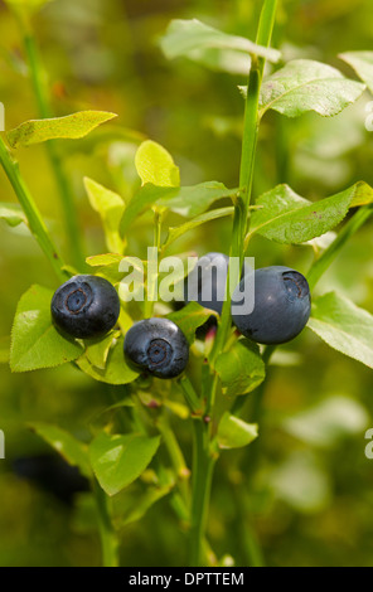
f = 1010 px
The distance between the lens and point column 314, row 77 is 105mm.
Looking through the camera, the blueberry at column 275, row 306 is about 103mm away.
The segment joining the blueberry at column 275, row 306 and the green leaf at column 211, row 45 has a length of 27mm.
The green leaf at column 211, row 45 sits 92mm from the camera.
